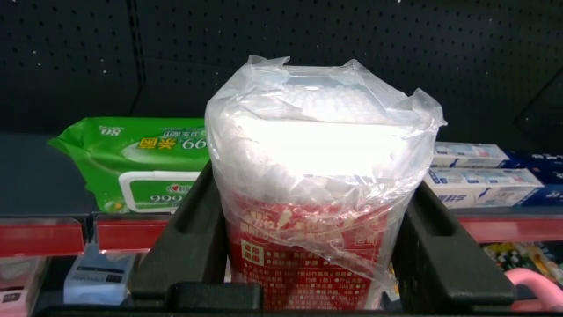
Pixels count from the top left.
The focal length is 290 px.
1. The spot at pixel <36, 288> and the spot at pixel <296, 33>: which of them is farther from the lens?
the spot at pixel <36, 288>
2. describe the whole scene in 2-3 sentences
A black gripper is holding a red and white item wrapped in clear plastic in front of a store-style shelf. Behind it, a green packet is on the left and white and blue boxes are on the right, against a dark perforated panel. More goods are partly visible below the red shelf edge.
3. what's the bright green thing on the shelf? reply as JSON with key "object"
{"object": "green soft plastic packet with a white-outlined panel on the front"}
4. Estimate the distance between the camera and the spot at pixel <5, 139>.
0.361 m
5. Quick one: how much further out is the toothpaste boxes @ <493, 176> than the point @ <131, 166>?
0.176 m
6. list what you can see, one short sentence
A clear plastic-wrapped red and white item, a green packet, some white and blue boxes, red shelf edging, black gripper fingers and a dark perforated back panel.
